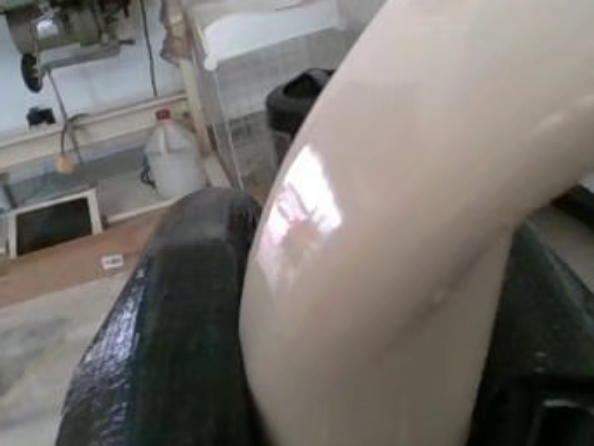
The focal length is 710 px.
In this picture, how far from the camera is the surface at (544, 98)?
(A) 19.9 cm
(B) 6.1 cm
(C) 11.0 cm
B

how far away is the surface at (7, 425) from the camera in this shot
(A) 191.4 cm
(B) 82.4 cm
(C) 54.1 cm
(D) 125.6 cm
D

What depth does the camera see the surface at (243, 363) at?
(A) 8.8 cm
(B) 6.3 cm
B

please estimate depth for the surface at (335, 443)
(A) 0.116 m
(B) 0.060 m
B

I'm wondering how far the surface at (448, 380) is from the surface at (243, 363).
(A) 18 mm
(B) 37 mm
A

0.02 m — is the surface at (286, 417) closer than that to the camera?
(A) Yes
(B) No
B

